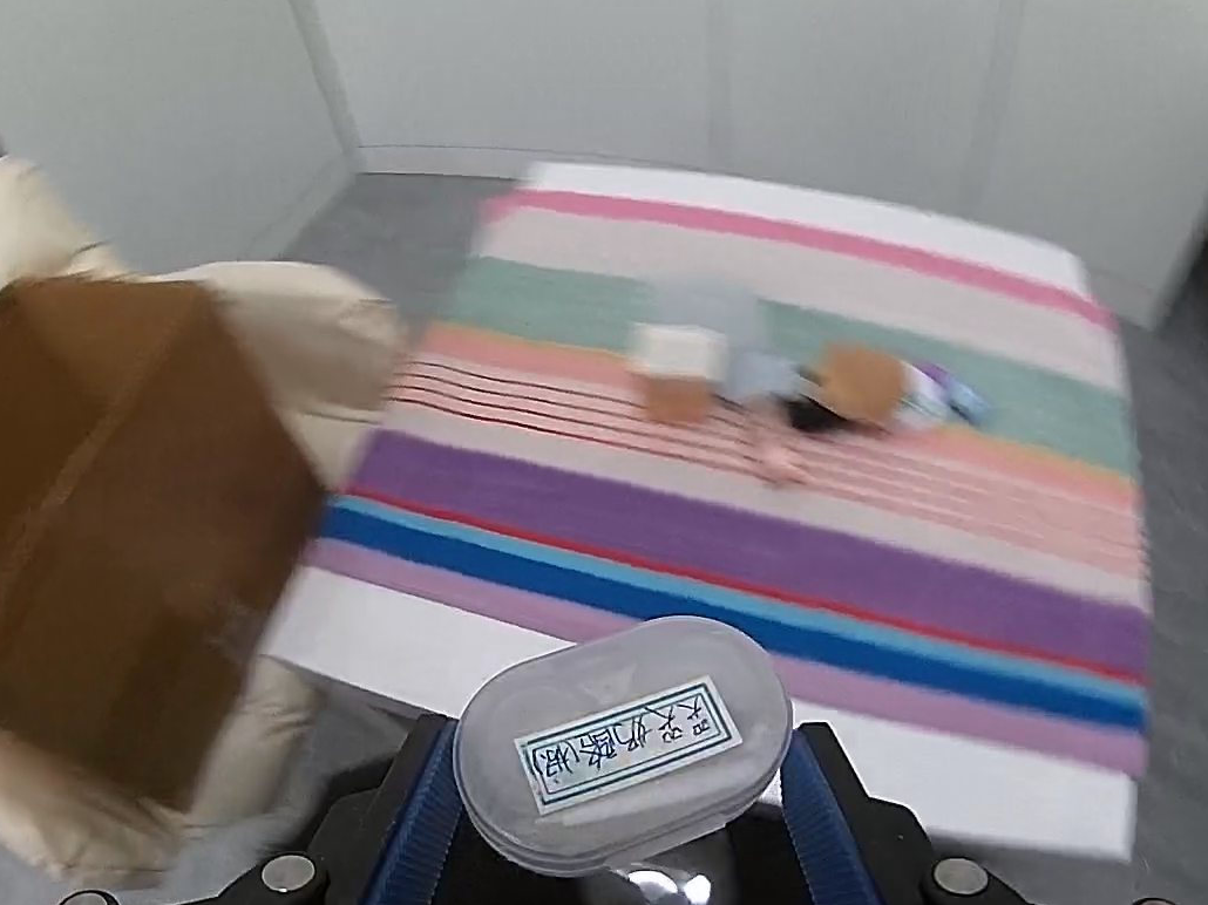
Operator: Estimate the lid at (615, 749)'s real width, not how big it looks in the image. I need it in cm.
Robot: That'd be about 3.7 centimeters.
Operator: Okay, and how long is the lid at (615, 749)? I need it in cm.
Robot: Roughly 5.7 centimeters at its longest.
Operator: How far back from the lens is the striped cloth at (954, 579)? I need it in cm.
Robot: Roughly 41.4 centimeters from the viewpoint.
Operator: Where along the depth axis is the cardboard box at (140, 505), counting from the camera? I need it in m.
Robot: The depth is 0.338 meters.
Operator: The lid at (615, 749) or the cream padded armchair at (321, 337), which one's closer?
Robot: The lid, by the look of it.
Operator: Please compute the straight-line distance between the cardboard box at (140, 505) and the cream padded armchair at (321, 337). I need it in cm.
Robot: roughly 23.5 centimeters
